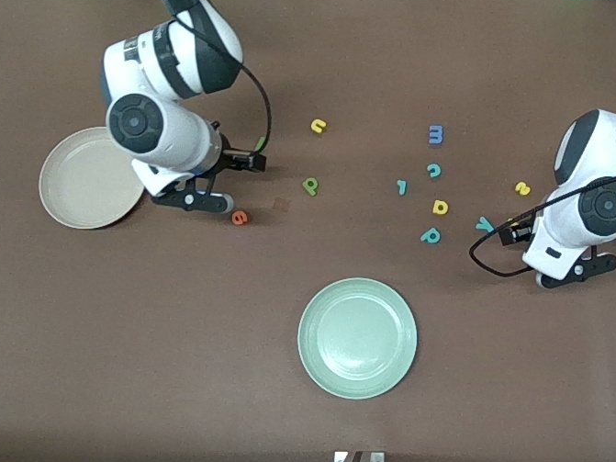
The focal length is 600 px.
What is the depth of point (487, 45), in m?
1.219
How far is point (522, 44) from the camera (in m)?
1.219
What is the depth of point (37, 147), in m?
1.149
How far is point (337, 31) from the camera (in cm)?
122.3
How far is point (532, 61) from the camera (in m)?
1.209
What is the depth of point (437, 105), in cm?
117.8
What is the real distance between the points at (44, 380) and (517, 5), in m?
1.133
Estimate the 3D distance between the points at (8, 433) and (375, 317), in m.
0.627
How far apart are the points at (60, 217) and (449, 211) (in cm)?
71.1
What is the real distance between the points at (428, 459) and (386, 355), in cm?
17.5
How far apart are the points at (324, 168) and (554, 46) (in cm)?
53.2
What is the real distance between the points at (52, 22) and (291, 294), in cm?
76.4
